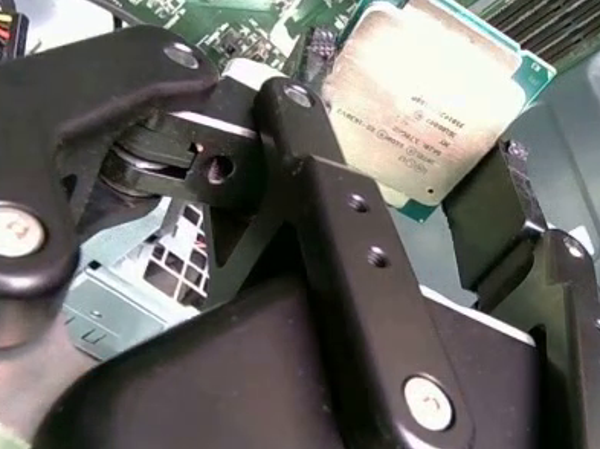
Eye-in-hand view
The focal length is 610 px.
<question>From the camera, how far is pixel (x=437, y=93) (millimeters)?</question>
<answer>143 millimeters</answer>
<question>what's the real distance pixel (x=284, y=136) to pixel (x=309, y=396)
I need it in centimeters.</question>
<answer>5.0 centimeters</answer>
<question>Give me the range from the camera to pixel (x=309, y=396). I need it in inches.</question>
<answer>2.7 inches</answer>
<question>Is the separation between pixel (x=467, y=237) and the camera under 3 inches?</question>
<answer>no</answer>
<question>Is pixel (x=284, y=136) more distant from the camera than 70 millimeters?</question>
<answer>yes</answer>
